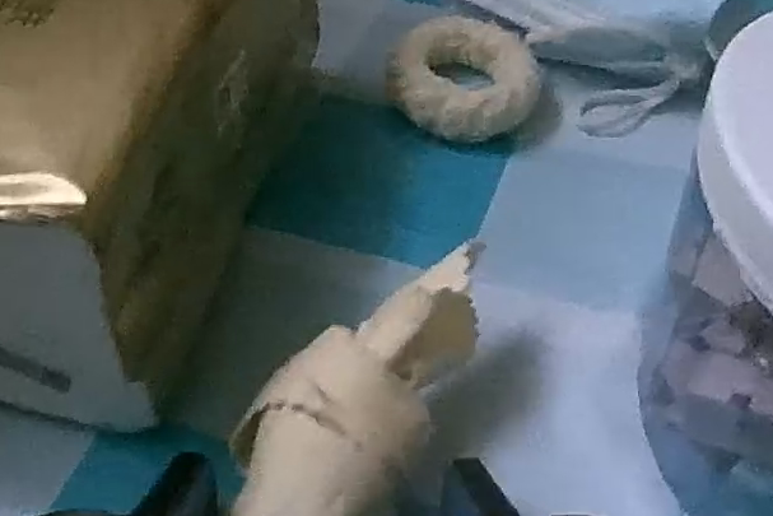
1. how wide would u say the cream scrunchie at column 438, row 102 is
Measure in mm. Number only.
40
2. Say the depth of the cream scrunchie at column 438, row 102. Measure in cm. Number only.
23.7
